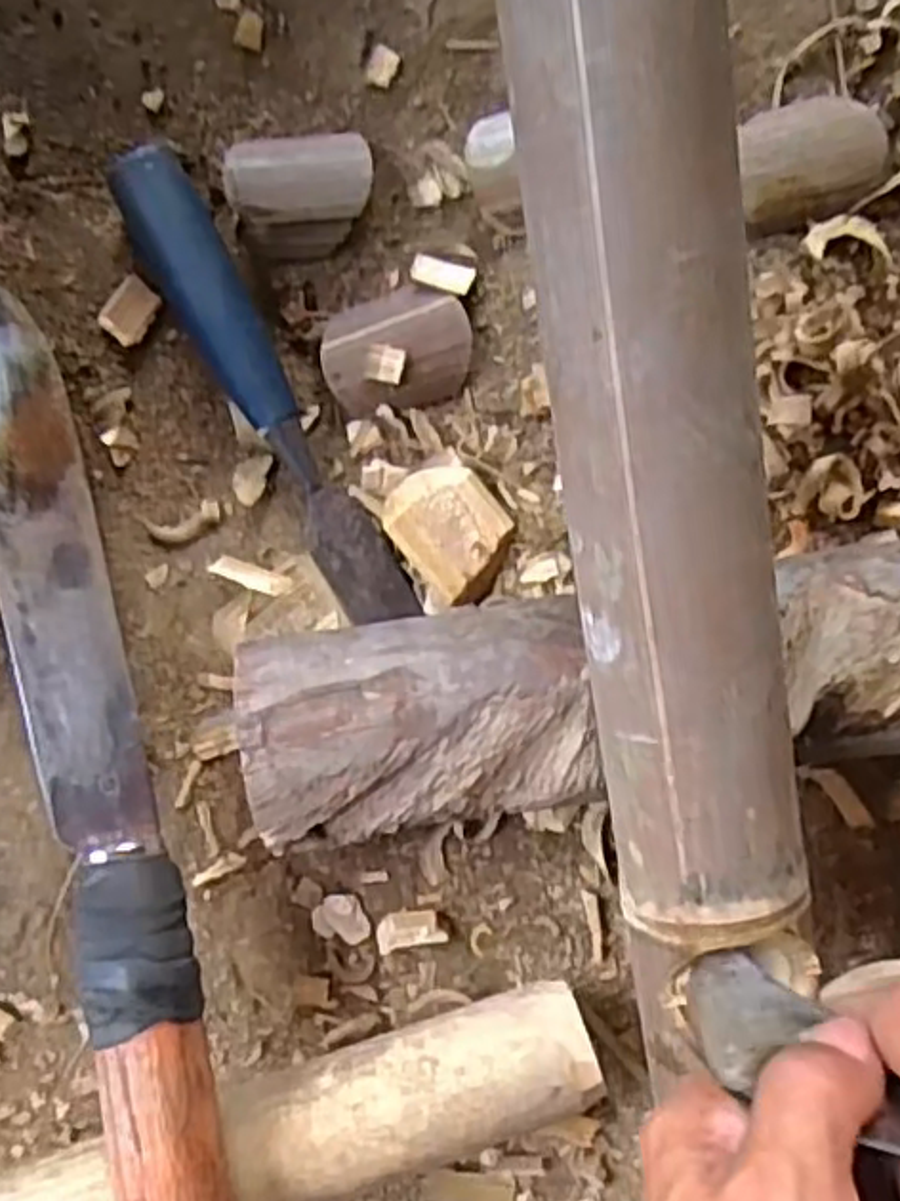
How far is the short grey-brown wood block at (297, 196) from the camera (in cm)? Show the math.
Endpoints: (223, 191), (372, 191)
Physical size ≈ 5.2 cm
Size in the image = 372 − 223 = 149 px
Focal length ≈ 1060 px
Depth = focal length × physical size ÷ size in the image = 1060 × 5.2 ÷ 149 = 37.0 cm
